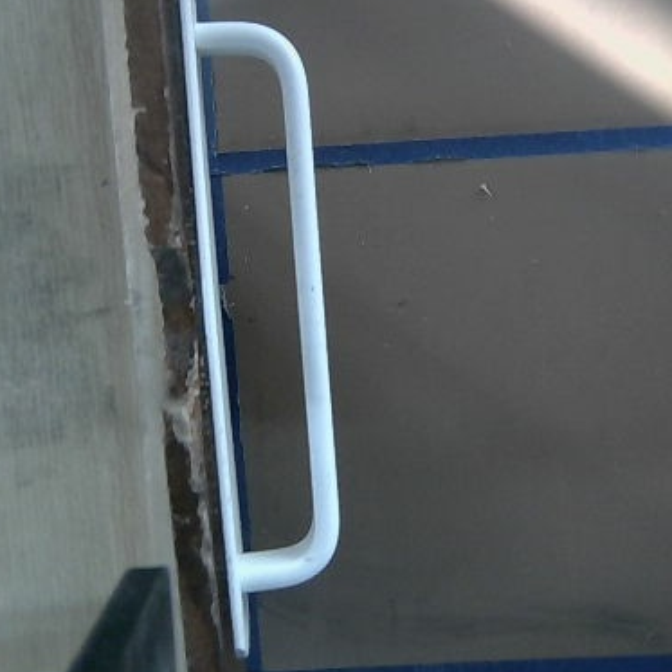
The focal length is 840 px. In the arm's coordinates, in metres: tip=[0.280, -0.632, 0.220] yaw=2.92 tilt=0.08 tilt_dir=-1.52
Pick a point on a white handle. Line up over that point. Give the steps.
White handle: at (260, 570)
Going straight down, the gripper lands at: (400, 391)
Gap right in the picture ≈ -0.045 m
Gap up in the picture ≈ -0.030 m
Picture right, in the arm's axes = (cos(yaw), sin(yaw)) = (cos(2.92), sin(2.92)) = (-0.976, 0.220)
Picture up, in the arm's axes = (-sin(yaw), cos(yaw)) = (-0.220, -0.976)
Move = gap right × picture right + gap up × picture up = -0.045 × (-0.976, 0.220) + (-0.030) × (-0.220, -0.976) = (0.051, 0.019) m
Goal = tip + move = (0.280, -0.632) + (0.051, 0.019) = (0.331, -0.613) m
Length of the move = √(0.051² + 0.019²) = 0.054 m
Already lined up (within 0.02 m)? 0.054 ≥ 0.02, so no
